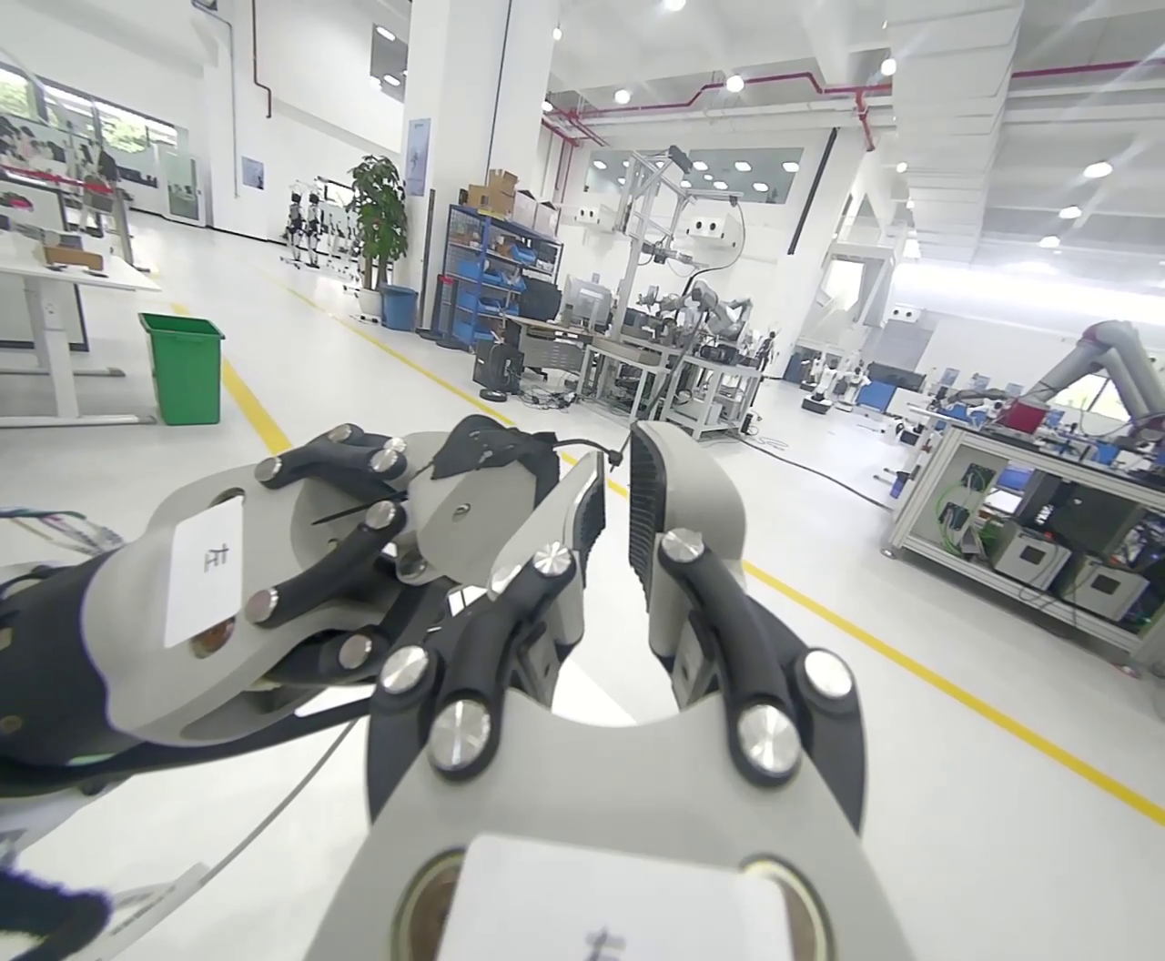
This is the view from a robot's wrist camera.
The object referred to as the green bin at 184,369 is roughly 0.54 metres long.
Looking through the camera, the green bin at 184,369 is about 1.83 metres away.
